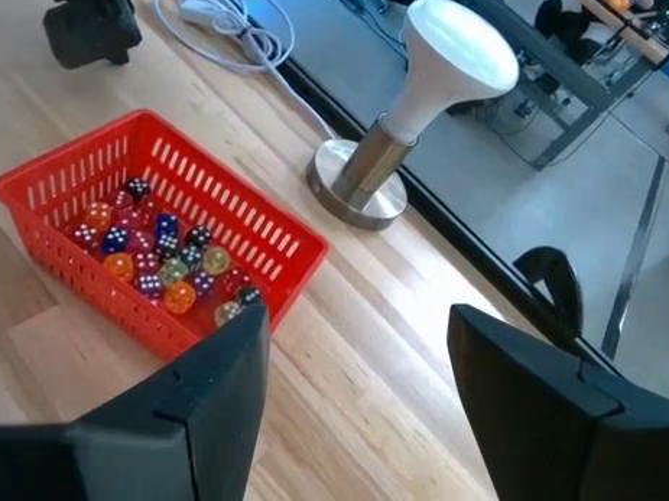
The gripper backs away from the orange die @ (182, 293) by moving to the right.
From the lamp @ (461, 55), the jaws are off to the left as seen in the photo.
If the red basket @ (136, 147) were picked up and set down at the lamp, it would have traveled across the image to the right.
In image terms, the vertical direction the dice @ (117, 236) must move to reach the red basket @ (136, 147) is up.
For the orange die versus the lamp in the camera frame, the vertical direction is down.
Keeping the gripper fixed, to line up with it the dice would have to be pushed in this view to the right.
